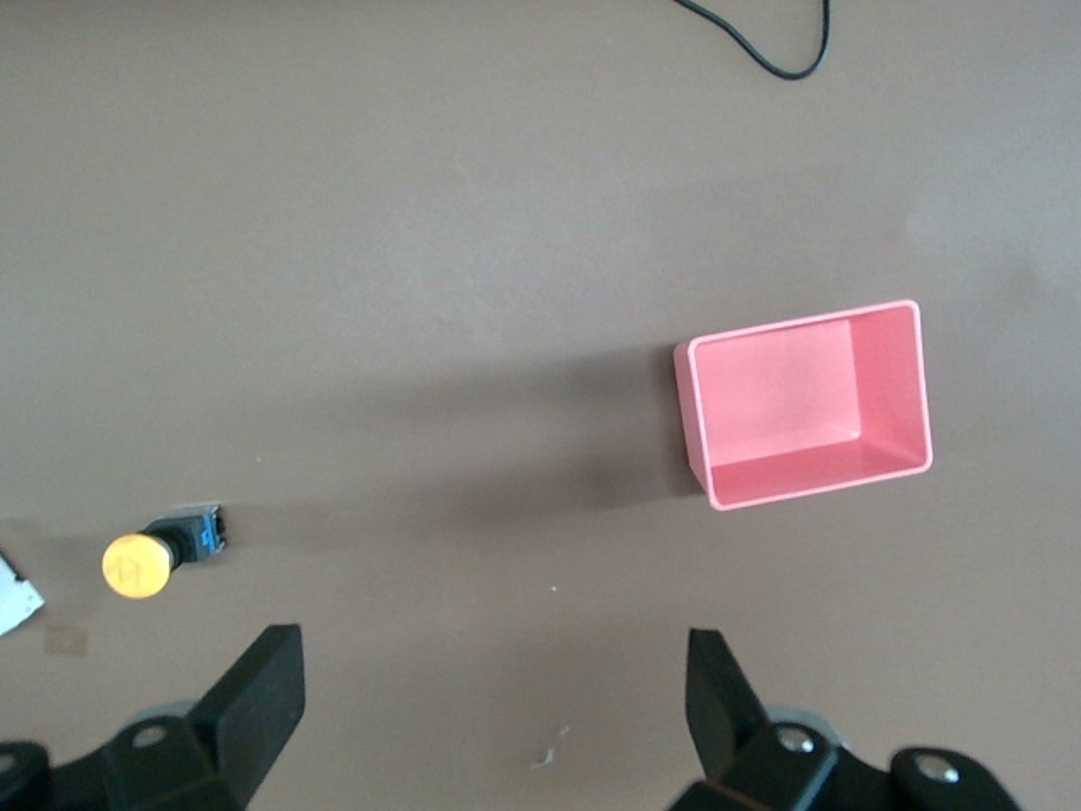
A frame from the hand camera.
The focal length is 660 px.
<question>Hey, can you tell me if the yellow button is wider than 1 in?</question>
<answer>Yes</answer>
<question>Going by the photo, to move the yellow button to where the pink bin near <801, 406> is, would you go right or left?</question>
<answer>Right</answer>
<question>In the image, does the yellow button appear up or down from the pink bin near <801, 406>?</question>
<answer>Down</answer>
